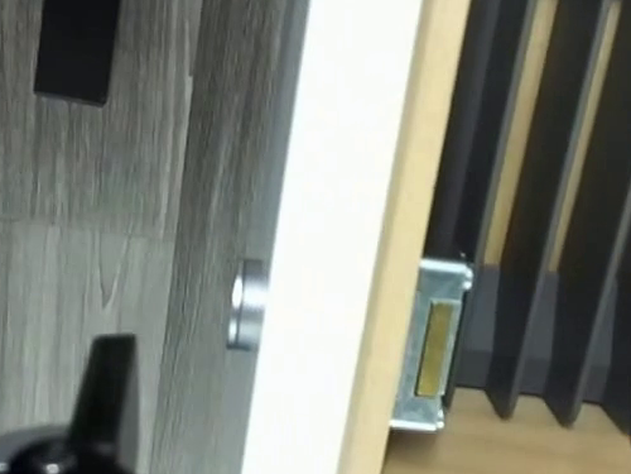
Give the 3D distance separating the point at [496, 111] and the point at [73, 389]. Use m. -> Just about 0.875 metres.
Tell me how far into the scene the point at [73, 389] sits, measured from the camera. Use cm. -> Approximately 103.5 centimetres.
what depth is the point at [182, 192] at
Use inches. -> 39.3 inches.
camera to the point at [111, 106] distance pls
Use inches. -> I'd estimate 38.4 inches.
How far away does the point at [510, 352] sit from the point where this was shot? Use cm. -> That's 26.3 centimetres.
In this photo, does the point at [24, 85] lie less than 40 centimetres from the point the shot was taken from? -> no
